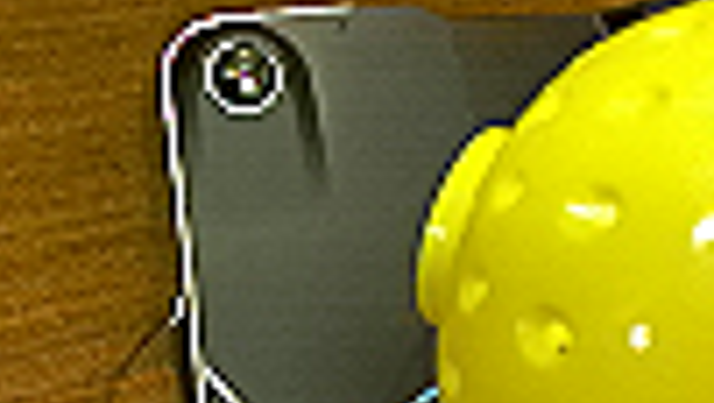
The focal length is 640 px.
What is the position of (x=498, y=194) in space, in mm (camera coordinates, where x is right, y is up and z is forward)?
(20, 1, 91)

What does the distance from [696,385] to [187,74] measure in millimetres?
466

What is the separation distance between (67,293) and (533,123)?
0.480 metres

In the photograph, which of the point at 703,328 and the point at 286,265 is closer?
the point at 703,328

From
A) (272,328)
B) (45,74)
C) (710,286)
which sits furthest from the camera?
(45,74)

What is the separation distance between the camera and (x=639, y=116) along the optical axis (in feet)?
0.253

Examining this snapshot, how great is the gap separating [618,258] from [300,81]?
440 millimetres

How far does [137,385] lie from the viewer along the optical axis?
66.0 cm

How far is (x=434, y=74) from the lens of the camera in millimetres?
526

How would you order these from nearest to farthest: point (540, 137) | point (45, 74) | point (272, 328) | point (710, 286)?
point (710, 286) < point (540, 137) < point (272, 328) < point (45, 74)

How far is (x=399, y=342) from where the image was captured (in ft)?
1.468

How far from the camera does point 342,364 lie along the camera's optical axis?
437 millimetres

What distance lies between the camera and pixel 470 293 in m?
0.093

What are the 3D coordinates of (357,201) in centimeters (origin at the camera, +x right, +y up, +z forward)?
(0.0, 0.0, 47.1)

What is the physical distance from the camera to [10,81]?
0.620 meters

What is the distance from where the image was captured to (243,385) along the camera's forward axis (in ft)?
1.410

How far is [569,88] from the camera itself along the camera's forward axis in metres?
0.093

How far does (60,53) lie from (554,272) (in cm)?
60.4

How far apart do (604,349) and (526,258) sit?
15 mm

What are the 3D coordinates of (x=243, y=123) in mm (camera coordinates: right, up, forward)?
(-83, 58, 478)

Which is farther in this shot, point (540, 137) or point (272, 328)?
point (272, 328)

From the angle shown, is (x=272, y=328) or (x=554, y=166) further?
(x=272, y=328)

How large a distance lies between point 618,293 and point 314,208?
15.27 inches
